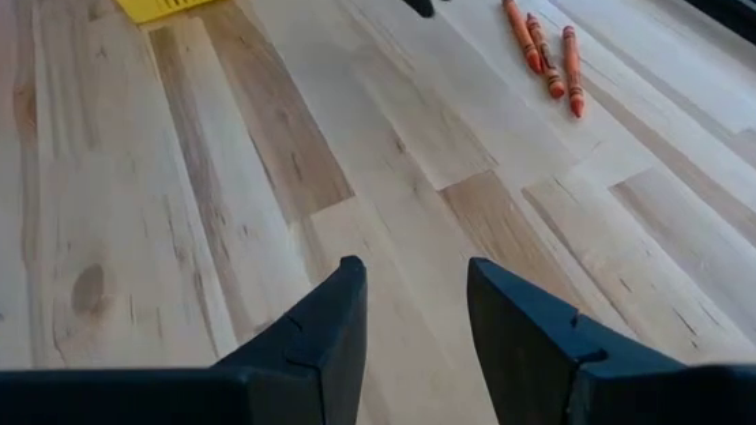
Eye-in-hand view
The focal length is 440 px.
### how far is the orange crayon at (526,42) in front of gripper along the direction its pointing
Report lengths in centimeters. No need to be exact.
25 cm

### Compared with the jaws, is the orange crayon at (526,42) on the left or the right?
right

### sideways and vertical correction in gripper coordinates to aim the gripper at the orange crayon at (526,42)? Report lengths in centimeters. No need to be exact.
right by 10 cm, then up by 5 cm

